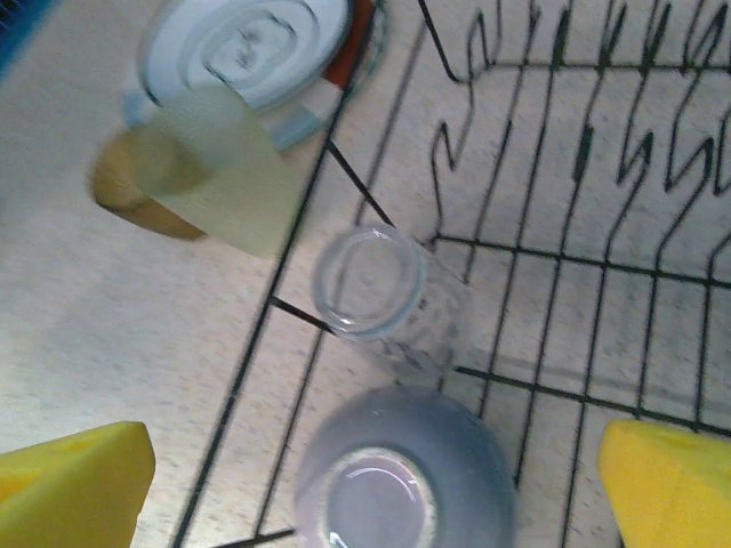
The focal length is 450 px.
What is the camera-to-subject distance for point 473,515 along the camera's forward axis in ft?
0.603

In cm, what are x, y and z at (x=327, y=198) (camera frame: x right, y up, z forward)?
(-3.2, 6.3, 35.3)

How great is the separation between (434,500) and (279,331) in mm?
178

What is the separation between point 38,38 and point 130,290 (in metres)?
0.418

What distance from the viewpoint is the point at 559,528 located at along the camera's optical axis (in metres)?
0.239

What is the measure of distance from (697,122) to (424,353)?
24.8 centimetres

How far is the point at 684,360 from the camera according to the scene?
250 mm

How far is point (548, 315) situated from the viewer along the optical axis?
27.7 cm

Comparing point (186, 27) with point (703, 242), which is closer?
point (703, 242)

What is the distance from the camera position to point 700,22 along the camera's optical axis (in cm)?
32.2

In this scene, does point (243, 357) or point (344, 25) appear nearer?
point (243, 357)

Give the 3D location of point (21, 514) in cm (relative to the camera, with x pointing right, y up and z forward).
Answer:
(-4.8, -3.3, 6.2)

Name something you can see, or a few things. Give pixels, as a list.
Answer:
- clear glass (377, 291)

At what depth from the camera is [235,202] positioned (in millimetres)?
265

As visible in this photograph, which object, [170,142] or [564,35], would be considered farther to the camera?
[564,35]

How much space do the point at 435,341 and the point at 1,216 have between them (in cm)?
47.5

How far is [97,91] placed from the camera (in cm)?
48.3

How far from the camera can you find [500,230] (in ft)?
1.005
